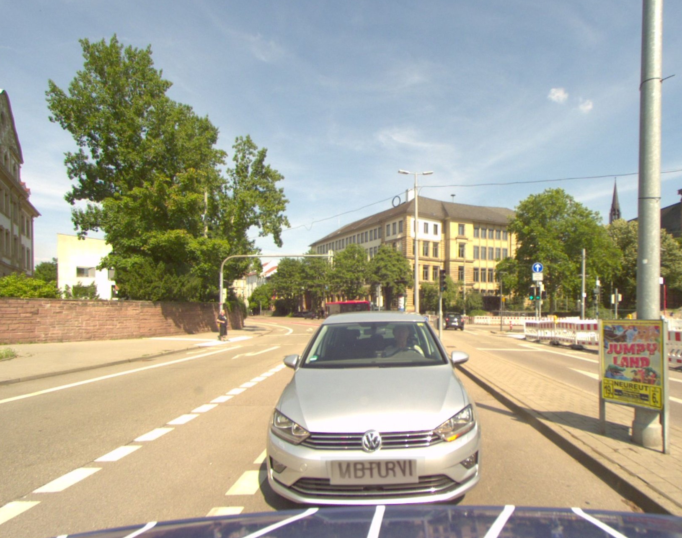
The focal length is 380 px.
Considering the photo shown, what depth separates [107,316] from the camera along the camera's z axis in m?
22.9

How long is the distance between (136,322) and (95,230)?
35.5ft

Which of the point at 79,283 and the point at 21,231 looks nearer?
the point at 21,231

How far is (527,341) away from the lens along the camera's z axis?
20.8m

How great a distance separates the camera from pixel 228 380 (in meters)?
10.0

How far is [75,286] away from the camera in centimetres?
6999

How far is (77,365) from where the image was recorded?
43.5 feet

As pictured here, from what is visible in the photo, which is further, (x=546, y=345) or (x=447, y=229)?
(x=447, y=229)

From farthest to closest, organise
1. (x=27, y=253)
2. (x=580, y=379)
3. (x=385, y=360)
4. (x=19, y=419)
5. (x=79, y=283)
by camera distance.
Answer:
1. (x=79, y=283)
2. (x=27, y=253)
3. (x=580, y=379)
4. (x=19, y=419)
5. (x=385, y=360)

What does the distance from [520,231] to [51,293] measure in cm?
6050

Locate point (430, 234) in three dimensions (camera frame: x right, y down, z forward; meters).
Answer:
(17.59, -6.41, 71.84)

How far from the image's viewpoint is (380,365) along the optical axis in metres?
4.64

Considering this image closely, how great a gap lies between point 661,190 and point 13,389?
13248 mm

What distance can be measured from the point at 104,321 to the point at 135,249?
6.84m

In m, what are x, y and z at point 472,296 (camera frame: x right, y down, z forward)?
(21.20, 4.37, 58.21)

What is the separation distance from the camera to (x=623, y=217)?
191ft

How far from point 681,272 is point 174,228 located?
217 feet

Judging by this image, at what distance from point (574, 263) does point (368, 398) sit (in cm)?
5758

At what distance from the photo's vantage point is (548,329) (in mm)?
17988

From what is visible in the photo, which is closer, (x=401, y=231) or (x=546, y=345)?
(x=546, y=345)

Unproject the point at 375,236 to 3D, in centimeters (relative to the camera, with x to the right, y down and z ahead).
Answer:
(785, -638, 7924)

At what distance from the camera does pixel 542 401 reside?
5.75m

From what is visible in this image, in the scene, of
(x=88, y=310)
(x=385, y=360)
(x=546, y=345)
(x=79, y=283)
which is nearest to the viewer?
(x=385, y=360)
